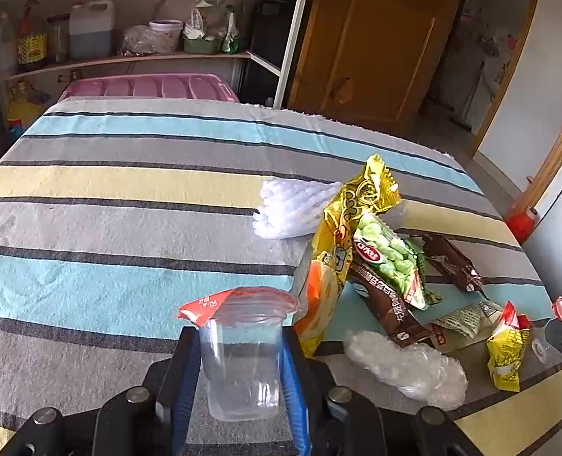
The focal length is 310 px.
Query: What's the depth of pixel [227, 267] in this frame?
Result: It's about 0.181 metres away.
Query: How far does the camera sit from pixel [213, 323]?
Result: Its depth is about 0.098 metres.
Query: How much distance lies between pixel [227, 267] and pixel [125, 66], point to point?
Result: It's about 1.093 metres.
Query: How far does the camera sit from pixel [125, 66]?
Result: Looks like 0.922 metres.
Query: Depth of pixel [189, 7] from the viewer?
Result: Around 0.966 metres.
Query: How far from the camera would you say pixel [375, 74] is?
Result: About 1.223 metres.
Query: I need to know which of pixel [286, 233] and pixel [38, 44] is farther from the camera.
Result: The more distant is pixel [38, 44].
